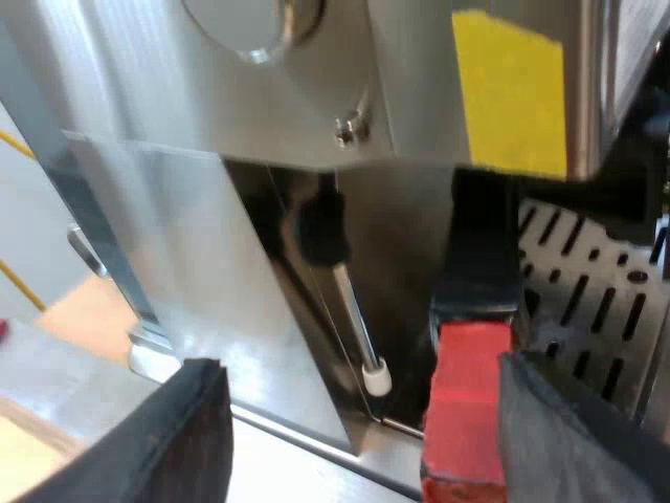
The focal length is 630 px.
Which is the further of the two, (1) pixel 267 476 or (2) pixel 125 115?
(1) pixel 267 476

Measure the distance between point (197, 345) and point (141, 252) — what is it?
2.37 inches

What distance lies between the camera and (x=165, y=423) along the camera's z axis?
3.66 inches

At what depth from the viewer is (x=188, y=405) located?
10.0cm

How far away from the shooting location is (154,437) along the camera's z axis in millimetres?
89

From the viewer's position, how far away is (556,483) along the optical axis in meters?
0.093

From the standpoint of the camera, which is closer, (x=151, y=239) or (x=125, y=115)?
(x=125, y=115)

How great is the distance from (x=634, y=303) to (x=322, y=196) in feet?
0.651

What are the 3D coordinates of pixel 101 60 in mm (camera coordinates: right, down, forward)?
(-84, -72, 221)

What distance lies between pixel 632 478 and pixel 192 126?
18.1cm

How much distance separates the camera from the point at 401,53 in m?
0.158

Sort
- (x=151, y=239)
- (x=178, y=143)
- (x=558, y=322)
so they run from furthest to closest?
(x=558, y=322)
(x=151, y=239)
(x=178, y=143)

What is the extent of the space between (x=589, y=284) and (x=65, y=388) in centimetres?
31.9

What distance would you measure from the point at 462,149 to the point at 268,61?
6.1 cm

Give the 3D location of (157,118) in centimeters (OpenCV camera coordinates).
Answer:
(-6.5, -5.2, 22.5)

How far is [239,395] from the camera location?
34.2 cm

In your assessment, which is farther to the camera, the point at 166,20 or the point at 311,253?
the point at 311,253

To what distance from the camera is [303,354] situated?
0.912 feet

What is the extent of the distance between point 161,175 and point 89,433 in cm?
18.9

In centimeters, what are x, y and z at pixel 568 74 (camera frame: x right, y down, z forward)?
(4.9, -4.2, 14.0)

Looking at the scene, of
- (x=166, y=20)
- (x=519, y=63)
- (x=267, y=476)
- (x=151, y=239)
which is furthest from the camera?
(x=267, y=476)

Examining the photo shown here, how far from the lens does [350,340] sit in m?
0.284

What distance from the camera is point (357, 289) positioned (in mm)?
278
